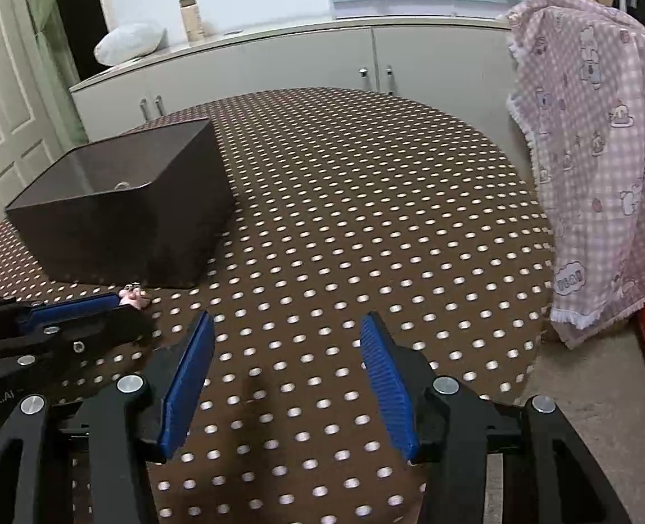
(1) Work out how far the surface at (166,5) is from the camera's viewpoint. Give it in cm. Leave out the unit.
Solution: 111.8
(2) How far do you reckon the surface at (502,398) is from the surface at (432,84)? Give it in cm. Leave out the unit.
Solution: 94.2
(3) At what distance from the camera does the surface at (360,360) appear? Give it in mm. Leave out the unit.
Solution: 145
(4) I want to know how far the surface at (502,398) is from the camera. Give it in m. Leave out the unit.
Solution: 0.120
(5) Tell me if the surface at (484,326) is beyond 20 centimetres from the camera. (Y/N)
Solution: N
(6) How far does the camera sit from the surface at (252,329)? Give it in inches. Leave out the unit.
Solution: 6.4
